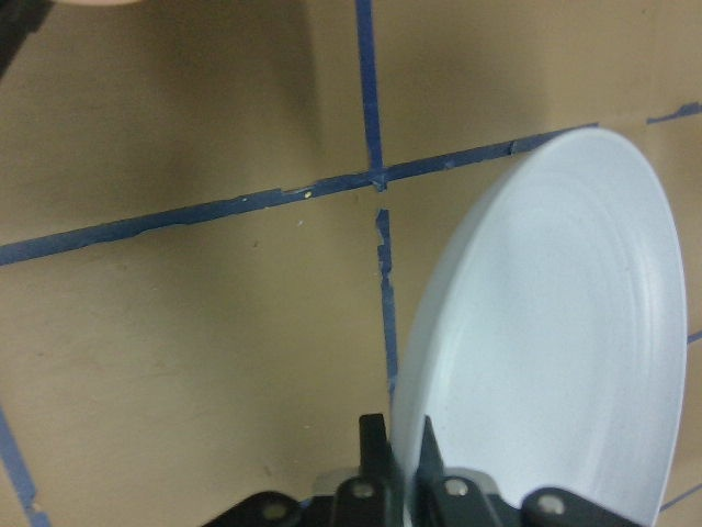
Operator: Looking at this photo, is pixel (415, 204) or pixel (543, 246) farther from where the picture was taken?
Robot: Pixel (415, 204).
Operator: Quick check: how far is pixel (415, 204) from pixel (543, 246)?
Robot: ~0.16 metres.
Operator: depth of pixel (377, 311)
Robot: ~0.36 metres.
